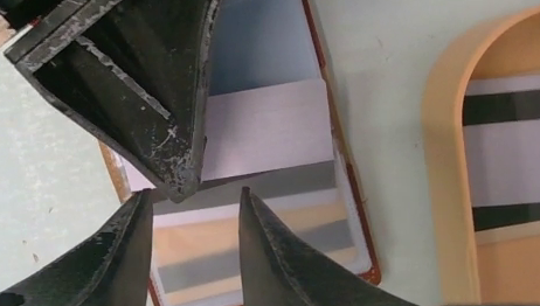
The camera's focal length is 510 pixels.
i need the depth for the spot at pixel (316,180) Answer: 216 mm
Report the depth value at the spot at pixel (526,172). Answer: 229 mm
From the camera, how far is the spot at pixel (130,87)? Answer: 166 mm
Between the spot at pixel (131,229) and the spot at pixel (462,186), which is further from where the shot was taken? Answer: the spot at pixel (462,186)
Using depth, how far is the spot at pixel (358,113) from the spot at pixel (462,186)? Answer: 56 mm
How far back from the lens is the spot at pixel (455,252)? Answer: 209 mm
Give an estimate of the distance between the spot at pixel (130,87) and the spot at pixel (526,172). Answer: 170 mm
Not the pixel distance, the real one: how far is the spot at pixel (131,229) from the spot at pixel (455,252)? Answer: 146 mm
